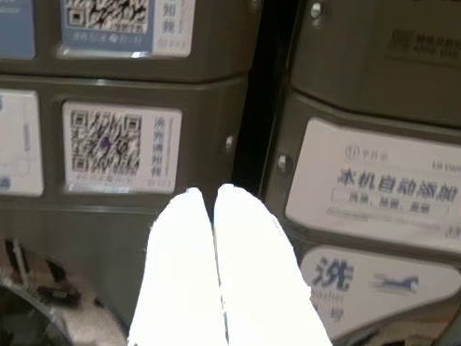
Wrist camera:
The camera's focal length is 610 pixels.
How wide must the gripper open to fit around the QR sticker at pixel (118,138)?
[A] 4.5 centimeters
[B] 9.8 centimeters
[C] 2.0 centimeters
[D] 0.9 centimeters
B
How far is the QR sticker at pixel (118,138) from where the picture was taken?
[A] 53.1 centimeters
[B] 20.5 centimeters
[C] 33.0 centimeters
A
